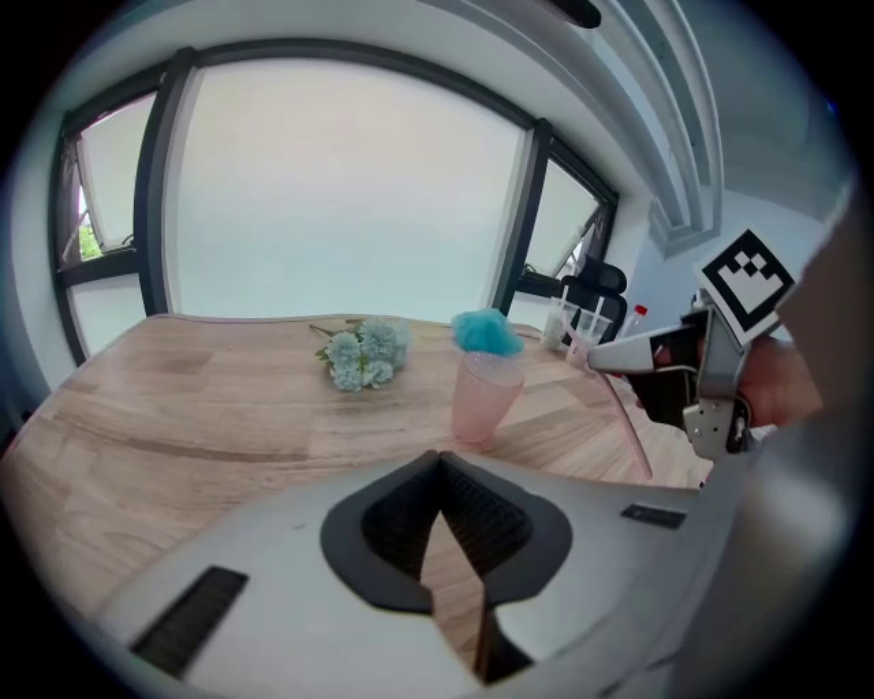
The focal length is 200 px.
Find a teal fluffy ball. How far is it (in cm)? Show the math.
Location: (485, 331)
Endpoints: (454, 333), (515, 333)
Size in pixels = 515 - 454 = 61 px
Real size ≈ 15.5 cm
Depth = focal length · real size / size in pixels = 200 · 15.5 / 61 = 50.8 cm
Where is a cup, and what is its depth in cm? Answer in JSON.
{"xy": [485, 396], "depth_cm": 20.1}
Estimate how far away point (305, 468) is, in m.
0.161
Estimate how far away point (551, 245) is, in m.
1.237
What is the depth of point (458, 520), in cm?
8.3
